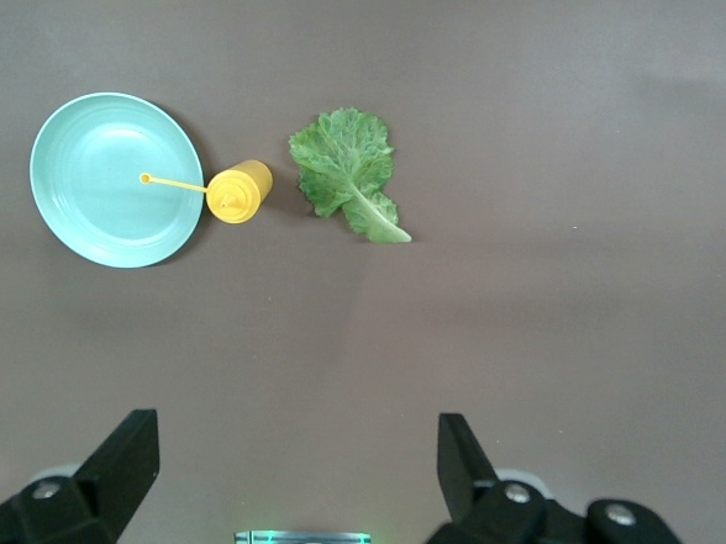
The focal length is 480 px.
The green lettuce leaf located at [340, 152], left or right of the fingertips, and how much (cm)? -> 2.1 to the right
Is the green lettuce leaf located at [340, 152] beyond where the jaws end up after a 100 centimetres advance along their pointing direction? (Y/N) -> N
